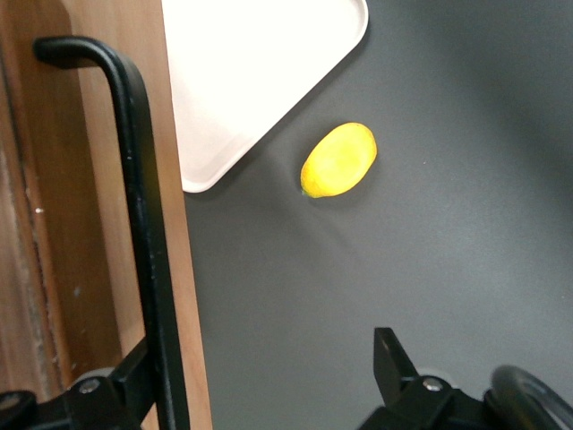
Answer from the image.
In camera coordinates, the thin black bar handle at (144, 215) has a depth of 112 mm.
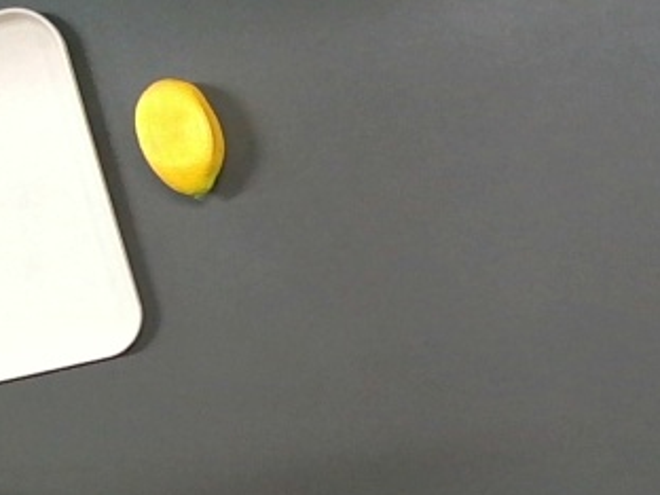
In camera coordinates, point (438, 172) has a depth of 617 mm.
